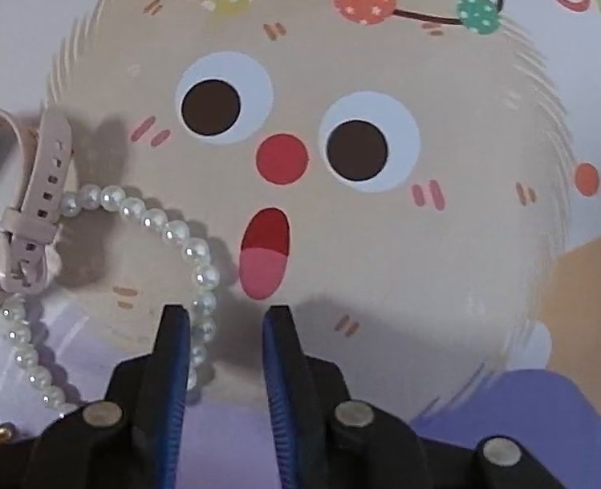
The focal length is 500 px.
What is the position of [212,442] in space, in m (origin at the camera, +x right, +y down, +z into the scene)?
(-0.024, 0.058, 0.132)

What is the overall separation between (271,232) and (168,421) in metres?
0.069

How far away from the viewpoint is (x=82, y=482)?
0.061 meters

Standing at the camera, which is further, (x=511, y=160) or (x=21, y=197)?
(x=511, y=160)

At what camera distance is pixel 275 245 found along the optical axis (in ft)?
0.447

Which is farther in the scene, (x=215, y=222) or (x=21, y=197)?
(x=215, y=222)

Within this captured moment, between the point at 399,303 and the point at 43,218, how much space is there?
0.334ft

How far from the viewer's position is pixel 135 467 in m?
0.070

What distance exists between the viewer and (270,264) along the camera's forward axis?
0.136 metres

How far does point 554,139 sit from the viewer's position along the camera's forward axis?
5.43 inches

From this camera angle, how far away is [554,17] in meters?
0.141

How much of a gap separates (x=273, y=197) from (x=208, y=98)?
1.41 inches

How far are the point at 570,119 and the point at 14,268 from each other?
0.172 m

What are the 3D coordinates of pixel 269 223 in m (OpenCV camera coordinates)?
(-0.009, -0.006, 0.137)

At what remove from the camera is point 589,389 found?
0.435 ft

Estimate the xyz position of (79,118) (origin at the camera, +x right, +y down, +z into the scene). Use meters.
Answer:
(-0.069, -0.039, 0.139)

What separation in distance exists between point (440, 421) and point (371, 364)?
28 millimetres

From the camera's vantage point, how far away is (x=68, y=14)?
0.465 feet

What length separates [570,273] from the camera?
0.135 metres

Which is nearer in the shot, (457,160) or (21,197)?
(21,197)

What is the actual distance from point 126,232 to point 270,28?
0.250 feet
